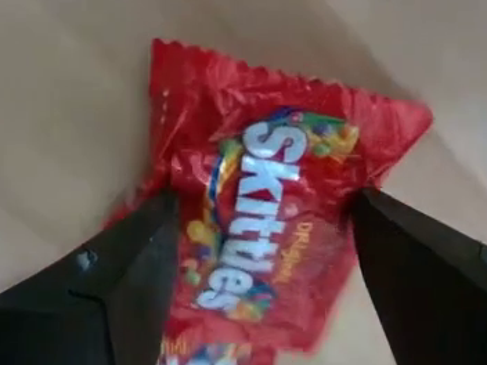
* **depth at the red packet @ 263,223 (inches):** 4
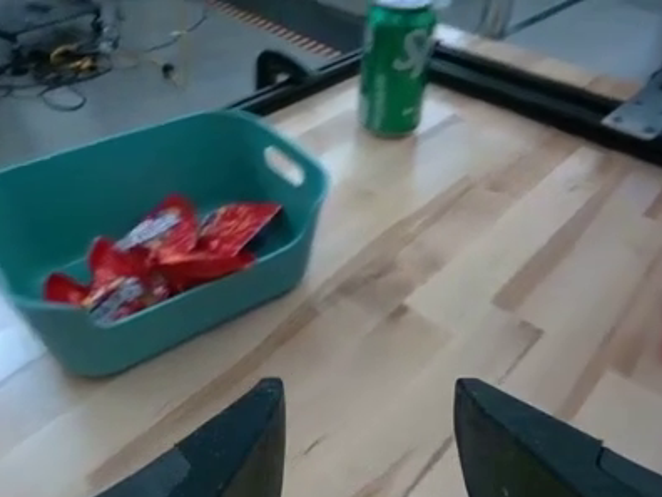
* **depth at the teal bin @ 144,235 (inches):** 15
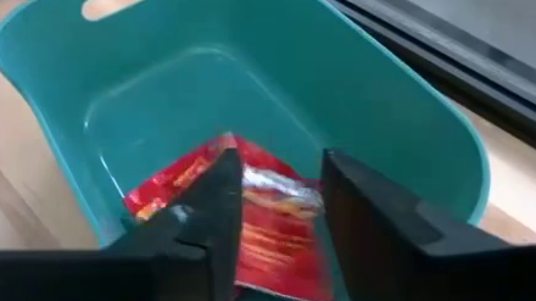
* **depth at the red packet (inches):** 7
